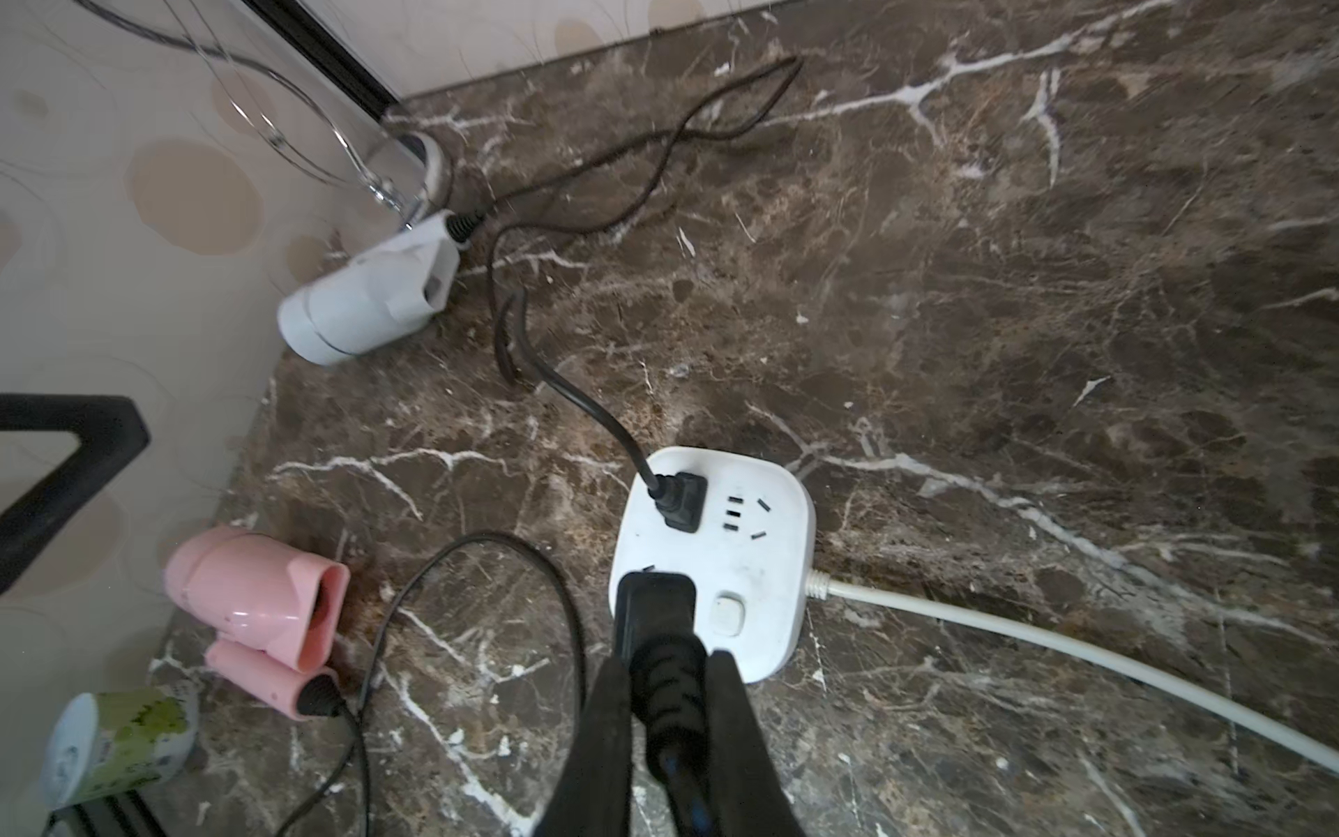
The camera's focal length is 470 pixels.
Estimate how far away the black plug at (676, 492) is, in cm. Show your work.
Actual size ≈ 2.8 cm
Opposite edges: (669, 527), (682, 471)
Size in the image = √((682 − 669)² + (527 − 471)²) = 57 px
Depth = focal length × actual size / size in the image = 470 × 2.8 / 57 = 23.1 cm
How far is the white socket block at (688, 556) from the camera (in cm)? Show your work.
Actual size ≈ 9.8 cm
Opposite edges: (618, 541), (805, 582)
Size in the image = √((805 − 618)² + (582 − 541)²) = 191 px
Depth = focal length × actual size / size in the image = 470 × 9.8 / 191 = 24.1 cm
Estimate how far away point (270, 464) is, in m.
0.473
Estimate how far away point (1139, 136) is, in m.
0.232
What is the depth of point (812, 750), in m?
0.217
